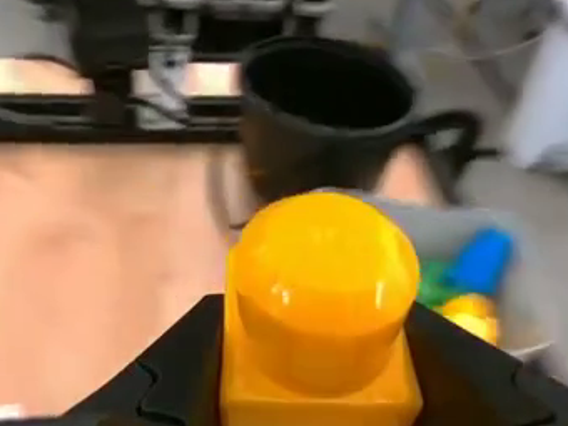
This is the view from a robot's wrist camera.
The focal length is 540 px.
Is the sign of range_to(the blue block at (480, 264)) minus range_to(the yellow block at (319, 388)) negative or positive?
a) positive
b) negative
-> a
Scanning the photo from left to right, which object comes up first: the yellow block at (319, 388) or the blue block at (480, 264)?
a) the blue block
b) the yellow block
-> b
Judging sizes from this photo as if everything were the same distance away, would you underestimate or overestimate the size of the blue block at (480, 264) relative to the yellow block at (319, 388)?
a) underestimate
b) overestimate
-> a
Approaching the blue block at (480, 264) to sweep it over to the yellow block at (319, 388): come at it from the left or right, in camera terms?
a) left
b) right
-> b
